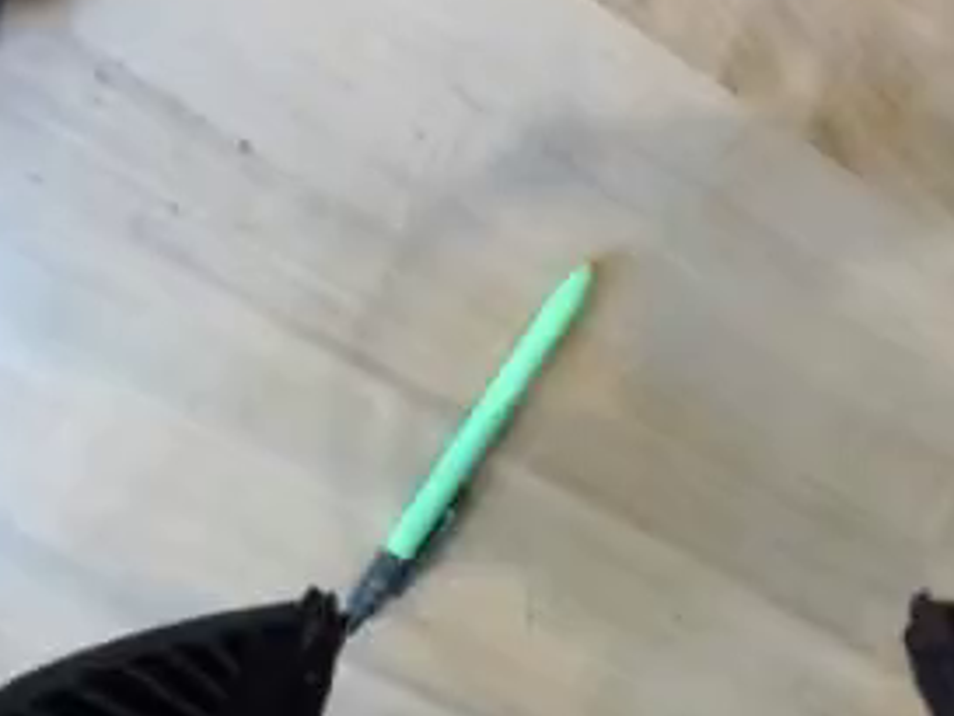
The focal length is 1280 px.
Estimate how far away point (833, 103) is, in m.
0.411
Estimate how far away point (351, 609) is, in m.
0.435
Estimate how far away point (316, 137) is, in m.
0.397
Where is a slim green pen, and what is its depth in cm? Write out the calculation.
Pixel: (477, 434)
Opposite edges: (357, 623), (586, 263)
Size in pixels = sqrt((586 - 357)**2 + (623 - 263)**2) = 427 px
Physical size ~ 14.3 cm
Distance from the camera = focal length * physical size / size in pixels = 1280 * 14.3 / 427 = 42.9 cm
